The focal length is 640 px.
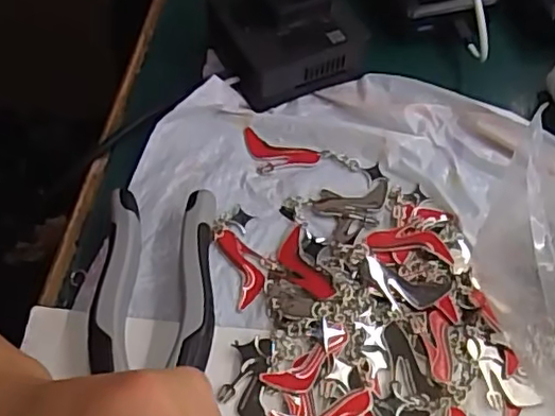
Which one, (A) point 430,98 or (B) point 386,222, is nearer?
(B) point 386,222

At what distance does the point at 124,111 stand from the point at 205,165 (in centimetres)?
6.3

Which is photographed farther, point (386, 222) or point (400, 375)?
point (386, 222)

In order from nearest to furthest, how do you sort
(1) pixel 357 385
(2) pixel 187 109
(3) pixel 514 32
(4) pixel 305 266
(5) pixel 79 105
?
(1) pixel 357 385, (4) pixel 305 266, (2) pixel 187 109, (3) pixel 514 32, (5) pixel 79 105

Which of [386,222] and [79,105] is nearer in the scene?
[386,222]

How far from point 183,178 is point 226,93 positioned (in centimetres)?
6.0

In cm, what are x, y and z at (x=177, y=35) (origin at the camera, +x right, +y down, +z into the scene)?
(-6.2, -10.7, 42.0)

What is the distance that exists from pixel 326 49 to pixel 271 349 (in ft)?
0.596

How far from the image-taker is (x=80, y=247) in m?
0.334

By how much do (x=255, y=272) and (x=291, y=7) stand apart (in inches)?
6.19

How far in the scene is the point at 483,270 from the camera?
1.091 ft

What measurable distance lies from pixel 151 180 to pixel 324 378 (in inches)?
5.70

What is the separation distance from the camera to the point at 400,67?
40.4cm

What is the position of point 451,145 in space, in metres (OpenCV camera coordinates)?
(0.103, -0.036, 0.377)

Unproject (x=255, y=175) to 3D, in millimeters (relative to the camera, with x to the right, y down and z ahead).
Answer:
(-12, -17, 364)

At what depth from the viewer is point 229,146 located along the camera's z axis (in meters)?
0.372

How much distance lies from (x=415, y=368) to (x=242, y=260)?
0.341 feet

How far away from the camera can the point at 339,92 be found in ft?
1.314

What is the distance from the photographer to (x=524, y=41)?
0.438 metres

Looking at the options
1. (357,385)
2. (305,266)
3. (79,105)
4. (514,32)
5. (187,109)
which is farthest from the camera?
(79,105)

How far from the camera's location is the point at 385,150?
0.368 meters

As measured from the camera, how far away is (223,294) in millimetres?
323

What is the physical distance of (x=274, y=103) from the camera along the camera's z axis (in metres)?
0.389
